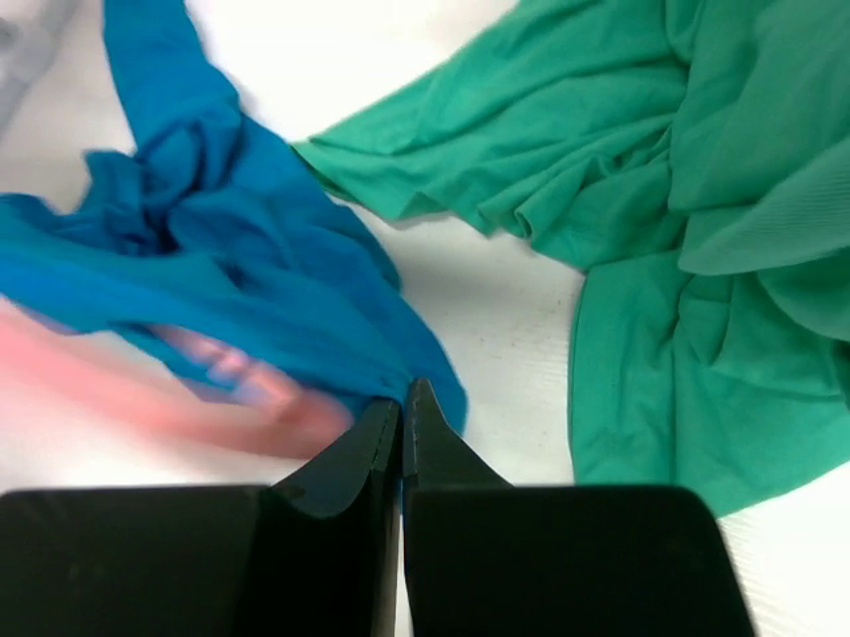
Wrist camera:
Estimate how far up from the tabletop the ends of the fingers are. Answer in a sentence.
The tool tip's height over the tabletop is 0.146m.
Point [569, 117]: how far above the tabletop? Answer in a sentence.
Point [569, 117] is 0.015m above the tabletop.
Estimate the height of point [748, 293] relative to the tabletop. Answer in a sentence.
Relative to the tabletop, the height of point [748, 293] is 0.032m.
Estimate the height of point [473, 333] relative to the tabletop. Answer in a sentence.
Relative to the tabletop, the height of point [473, 333] is 0.000m.
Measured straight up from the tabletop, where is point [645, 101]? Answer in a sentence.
Measured up from the tabletop, point [645, 101] is at 0.020m.
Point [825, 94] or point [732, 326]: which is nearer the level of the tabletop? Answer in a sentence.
Of point [825, 94] and point [732, 326], point [732, 326] is lower.
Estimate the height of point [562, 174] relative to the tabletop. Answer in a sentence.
Point [562, 174] is 0.030m above the tabletop.
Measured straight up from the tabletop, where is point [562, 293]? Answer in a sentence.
Point [562, 293] is 0.000m above the tabletop.
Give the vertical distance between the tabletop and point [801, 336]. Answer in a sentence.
Relative to the tabletop, the height of point [801, 336] is 0.029m.
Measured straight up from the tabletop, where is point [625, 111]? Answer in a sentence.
Relative to the tabletop, the height of point [625, 111] is 0.019m.
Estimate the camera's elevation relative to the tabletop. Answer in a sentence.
The lens's height over the tabletop is 0.286m.
